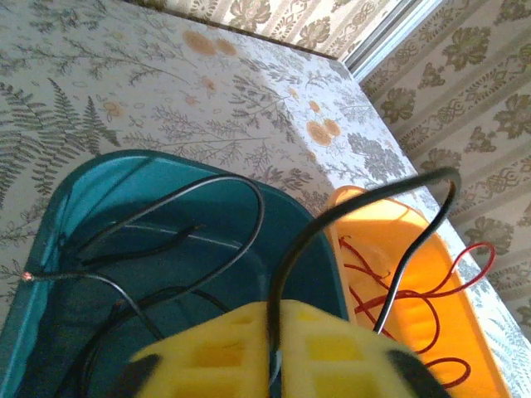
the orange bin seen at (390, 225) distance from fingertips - 10.1 in
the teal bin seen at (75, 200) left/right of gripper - left
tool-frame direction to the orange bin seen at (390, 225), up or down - down
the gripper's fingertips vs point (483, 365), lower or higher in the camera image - higher
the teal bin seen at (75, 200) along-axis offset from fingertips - 2.6 in
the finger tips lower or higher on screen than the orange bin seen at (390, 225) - lower
